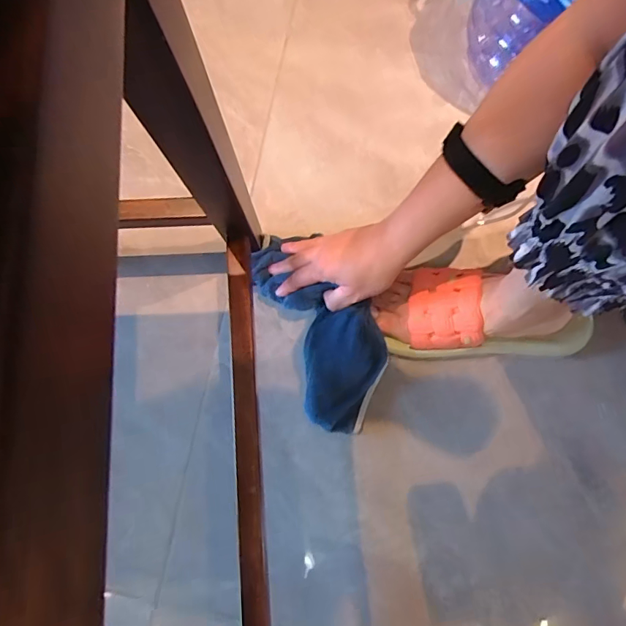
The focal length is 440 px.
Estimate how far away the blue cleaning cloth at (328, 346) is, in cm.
50.4
